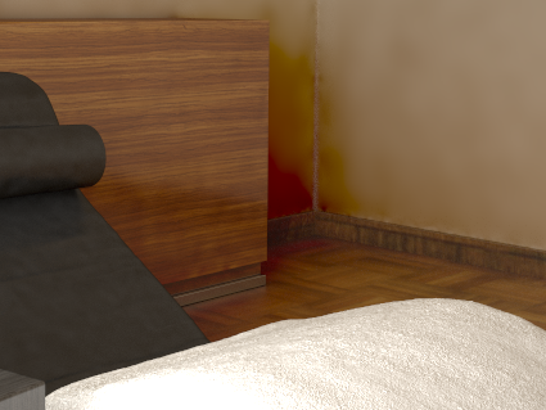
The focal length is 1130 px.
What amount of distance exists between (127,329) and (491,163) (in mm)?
2383

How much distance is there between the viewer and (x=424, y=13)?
4299mm

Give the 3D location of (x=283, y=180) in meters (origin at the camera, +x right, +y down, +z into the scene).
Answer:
(0.04, -0.10, 4.61)

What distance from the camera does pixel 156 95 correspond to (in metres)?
3.44

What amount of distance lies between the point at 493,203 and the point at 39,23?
191 centimetres

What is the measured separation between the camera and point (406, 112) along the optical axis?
442 cm

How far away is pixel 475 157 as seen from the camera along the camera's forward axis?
4243 mm

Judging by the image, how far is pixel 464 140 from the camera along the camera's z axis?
4.26m

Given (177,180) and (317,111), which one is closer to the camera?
(177,180)

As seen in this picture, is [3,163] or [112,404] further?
[3,163]

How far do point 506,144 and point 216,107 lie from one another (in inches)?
45.0

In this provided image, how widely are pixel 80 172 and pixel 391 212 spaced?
7.89 ft

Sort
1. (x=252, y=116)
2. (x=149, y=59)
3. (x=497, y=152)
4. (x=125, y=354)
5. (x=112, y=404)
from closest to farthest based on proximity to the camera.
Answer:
1. (x=112, y=404)
2. (x=125, y=354)
3. (x=149, y=59)
4. (x=252, y=116)
5. (x=497, y=152)

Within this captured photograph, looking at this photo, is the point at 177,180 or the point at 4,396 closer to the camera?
the point at 4,396

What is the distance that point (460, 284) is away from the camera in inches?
158

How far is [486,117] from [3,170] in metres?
2.44

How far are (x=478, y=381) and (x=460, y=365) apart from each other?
0.03 meters

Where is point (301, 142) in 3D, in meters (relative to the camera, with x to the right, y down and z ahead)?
(0.12, -0.26, 4.67)

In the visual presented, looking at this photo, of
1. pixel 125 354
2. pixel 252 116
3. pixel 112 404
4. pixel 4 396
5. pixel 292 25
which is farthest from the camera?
pixel 292 25

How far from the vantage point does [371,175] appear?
180 inches

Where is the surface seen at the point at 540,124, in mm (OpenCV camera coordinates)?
(939, -287, 4051)

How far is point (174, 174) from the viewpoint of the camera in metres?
3.54

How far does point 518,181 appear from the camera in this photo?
414 centimetres
